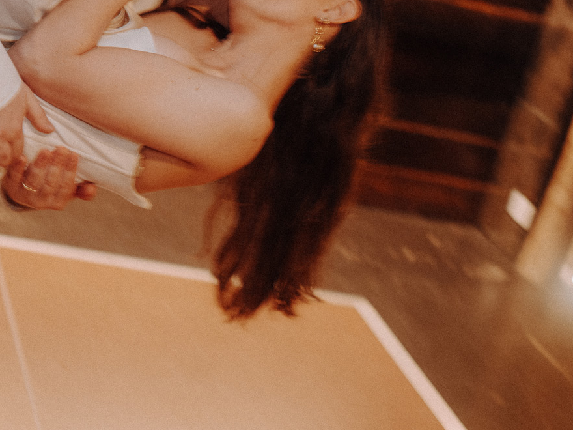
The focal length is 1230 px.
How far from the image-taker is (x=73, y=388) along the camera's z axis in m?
2.60

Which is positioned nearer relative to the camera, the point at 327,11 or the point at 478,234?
the point at 327,11

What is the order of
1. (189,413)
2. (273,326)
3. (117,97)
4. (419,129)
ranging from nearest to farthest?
(117,97)
(189,413)
(273,326)
(419,129)

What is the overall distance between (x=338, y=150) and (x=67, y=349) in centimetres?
105

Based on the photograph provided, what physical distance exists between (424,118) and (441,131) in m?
0.08

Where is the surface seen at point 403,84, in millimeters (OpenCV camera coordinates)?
(401, -452, 4273)

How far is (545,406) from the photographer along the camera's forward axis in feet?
11.0

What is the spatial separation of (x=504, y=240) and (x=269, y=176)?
2536 millimetres

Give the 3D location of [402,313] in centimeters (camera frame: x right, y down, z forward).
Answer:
(33, 28, 363)

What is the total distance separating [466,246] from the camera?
4.33 m

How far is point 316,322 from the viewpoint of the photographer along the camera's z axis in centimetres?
333

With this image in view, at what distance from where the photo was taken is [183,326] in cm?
305

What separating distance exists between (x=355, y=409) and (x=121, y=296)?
0.64 metres

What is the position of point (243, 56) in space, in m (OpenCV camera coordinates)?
(-0.06, -0.23, 1.80)

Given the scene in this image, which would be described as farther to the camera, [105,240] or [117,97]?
[105,240]

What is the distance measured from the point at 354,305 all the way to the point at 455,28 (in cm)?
118

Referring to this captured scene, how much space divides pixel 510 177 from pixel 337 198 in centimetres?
249

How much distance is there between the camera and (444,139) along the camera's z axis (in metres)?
4.37

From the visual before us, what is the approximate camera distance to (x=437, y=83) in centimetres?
430

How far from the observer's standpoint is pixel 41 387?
8.39 ft

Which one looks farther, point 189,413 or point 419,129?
point 419,129

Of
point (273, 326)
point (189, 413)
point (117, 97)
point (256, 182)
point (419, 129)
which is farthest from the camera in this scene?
point (419, 129)

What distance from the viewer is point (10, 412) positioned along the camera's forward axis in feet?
7.98
